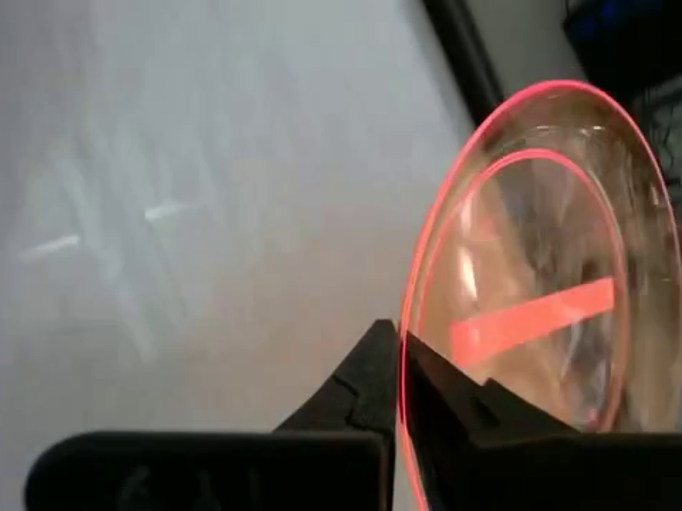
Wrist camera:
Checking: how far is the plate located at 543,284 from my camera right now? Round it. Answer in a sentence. That's 16 centimeters.
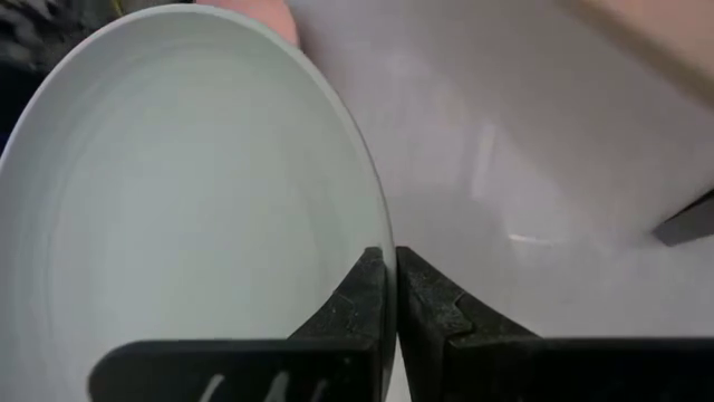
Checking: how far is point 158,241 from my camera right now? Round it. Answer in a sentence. That's 16 centimeters.
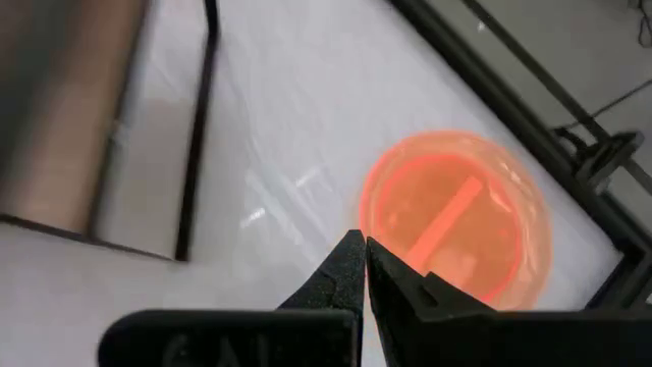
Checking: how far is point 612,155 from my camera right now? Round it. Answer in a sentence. That's 29 centimeters.
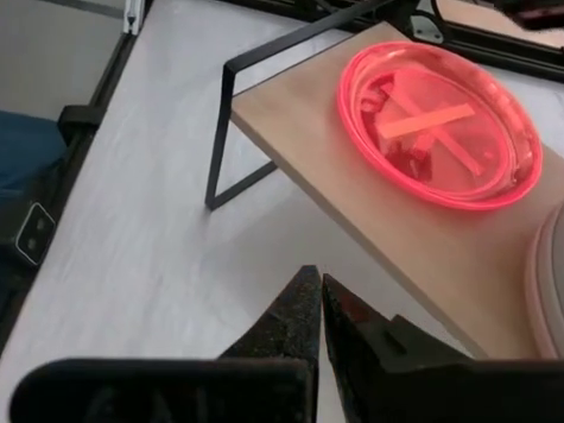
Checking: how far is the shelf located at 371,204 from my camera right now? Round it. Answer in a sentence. That's 25 centimeters.
